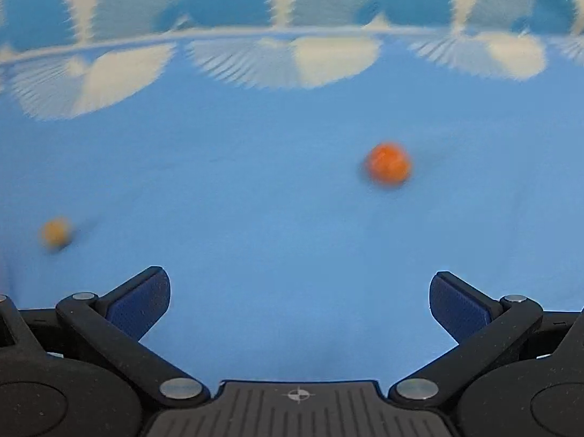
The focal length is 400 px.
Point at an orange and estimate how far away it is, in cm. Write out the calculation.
Location: (388, 164)
Endpoints: (366, 163), (411, 163)
Size in pixels = 411 - 366 = 45 px
Actual size ~ 4.0 cm
Depth = focal length * actual size / size in pixels = 400 * 4.0 / 45 = 35.6 cm
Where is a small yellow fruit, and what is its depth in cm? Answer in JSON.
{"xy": [57, 229], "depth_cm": 29.4}
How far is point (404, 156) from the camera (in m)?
0.346
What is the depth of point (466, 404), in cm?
5.1
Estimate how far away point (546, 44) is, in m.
0.576
